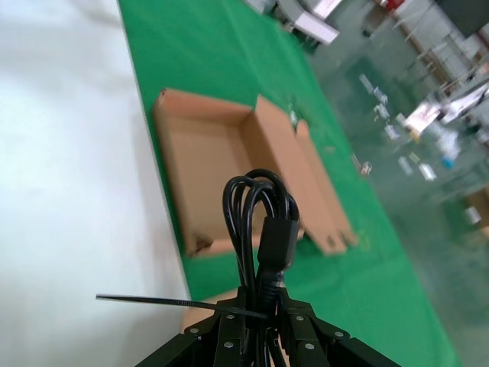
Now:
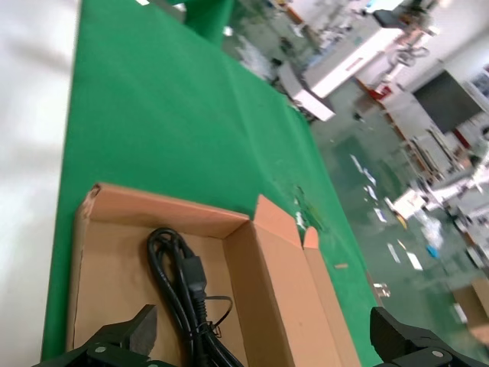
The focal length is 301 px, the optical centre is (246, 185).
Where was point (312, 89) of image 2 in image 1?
[314, 9]
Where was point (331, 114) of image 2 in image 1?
[337, 34]
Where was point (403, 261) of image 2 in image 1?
[415, 172]
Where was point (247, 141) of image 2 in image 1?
[248, 62]
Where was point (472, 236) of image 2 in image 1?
out of view
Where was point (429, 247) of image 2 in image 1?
[444, 158]
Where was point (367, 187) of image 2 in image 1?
[377, 106]
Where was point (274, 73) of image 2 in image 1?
out of view
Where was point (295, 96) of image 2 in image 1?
[296, 20]
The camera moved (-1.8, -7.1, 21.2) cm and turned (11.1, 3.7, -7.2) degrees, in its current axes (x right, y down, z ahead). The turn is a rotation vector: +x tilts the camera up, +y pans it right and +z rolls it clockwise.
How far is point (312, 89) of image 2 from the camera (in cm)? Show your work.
Same point in image 1: (314, 9)
Lens distortion: small
Corrected for the turn = (314, 9) rotated by (-11.1, -3.7, 7.2) degrees = (305, 89)
Disparity in x = 305 - 312 = -7 px, too small to triangulate
Depth ≈ 286.7 cm
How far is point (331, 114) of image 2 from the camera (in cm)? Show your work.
Same point in image 1: (337, 34)
Lens distortion: small
Corrected for the turn = (337, 34) rotated by (-11.1, -3.7, 7.2) degrees = (324, 113)
Disparity in x = 324 - 331 = -7 px, too small to triangulate
Depth ≈ 305.3 cm
